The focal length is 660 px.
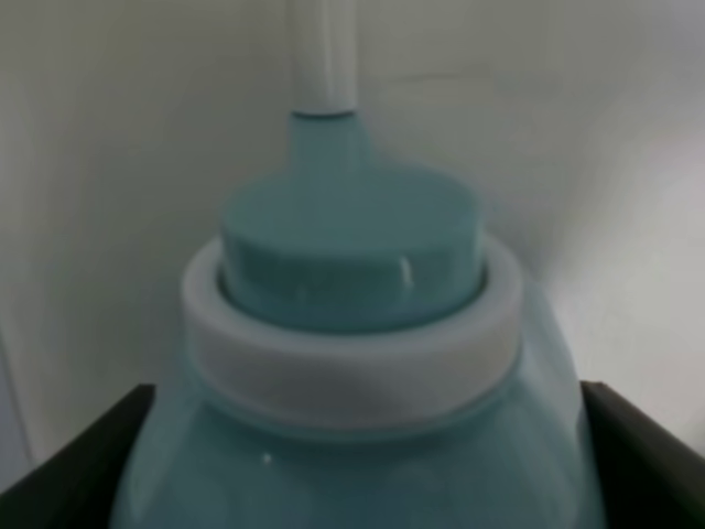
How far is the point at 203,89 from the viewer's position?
0.14 meters

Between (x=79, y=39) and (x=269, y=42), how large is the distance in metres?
0.04

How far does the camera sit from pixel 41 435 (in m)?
0.16

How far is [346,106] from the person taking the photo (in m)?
0.14

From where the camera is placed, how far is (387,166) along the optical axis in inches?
5.46

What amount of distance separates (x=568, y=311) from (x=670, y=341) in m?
0.02

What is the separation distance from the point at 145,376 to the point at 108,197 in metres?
0.04

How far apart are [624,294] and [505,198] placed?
0.03 meters

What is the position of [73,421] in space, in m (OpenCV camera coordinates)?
(-0.067, 0.037, 0.162)

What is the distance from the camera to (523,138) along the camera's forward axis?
131 millimetres

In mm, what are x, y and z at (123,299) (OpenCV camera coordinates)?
(-51, 7, 151)

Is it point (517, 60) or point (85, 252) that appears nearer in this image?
point (517, 60)

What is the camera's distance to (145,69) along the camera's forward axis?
0.14m

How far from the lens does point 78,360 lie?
0.513 ft

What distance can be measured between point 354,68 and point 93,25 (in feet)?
0.17

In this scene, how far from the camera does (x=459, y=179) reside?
136 mm

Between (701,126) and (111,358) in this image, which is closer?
(701,126)

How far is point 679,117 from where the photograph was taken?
4.99 inches

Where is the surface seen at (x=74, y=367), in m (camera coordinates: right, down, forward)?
(-0.065, 0.023, 0.157)

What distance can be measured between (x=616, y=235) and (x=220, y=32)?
0.09 metres
